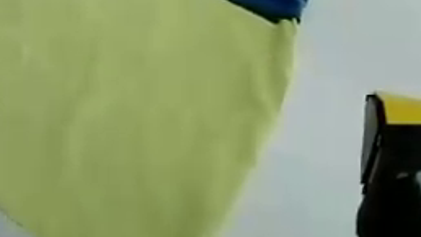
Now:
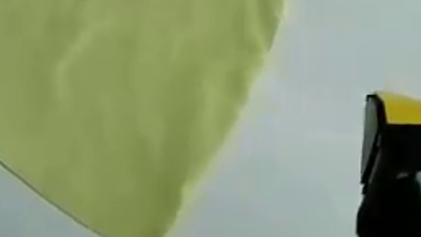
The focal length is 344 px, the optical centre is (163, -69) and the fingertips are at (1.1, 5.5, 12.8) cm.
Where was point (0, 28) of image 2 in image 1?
[6, 90]
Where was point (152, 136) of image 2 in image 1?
[164, 198]
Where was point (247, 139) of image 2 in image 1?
[258, 194]
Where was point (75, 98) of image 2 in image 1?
[86, 163]
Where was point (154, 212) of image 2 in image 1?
out of view
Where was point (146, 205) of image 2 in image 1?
out of view
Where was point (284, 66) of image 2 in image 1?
[293, 121]
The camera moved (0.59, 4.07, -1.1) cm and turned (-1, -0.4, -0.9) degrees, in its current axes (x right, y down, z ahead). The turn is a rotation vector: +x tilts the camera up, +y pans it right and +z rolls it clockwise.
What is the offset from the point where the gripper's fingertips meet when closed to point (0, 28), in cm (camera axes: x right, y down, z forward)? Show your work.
Same point in image 1: (6, 90)
Lens distortion: too large to triangulate
Estimated depth ≈ 22.7 cm
Right of the camera ≈ -12.0 cm
Down from the camera ≈ 7.1 cm
From the fingertips = (right, down, depth) − fingertips = (-12.0, 7.1, 22.7) − (1.1, 5.5, 12.8) = (-13.1, 1.6, 9.9) cm
Is that point where the fingertips would close? no
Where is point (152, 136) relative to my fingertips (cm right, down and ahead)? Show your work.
Same point in image 1: (164, 198)
Lens distortion: too large to triangulate
Estimated depth ≈ 18.2 cm
Right of the camera ≈ -0.7 cm
Down from the camera ≈ 12.4 cm
From the fingertips = (right, down, depth) − fingertips = (-0.7, 12.4, 18.2) − (1.1, 5.5, 12.8) = (-1.8, 6.9, 5.4) cm
Is that point where the fingertips would close? no
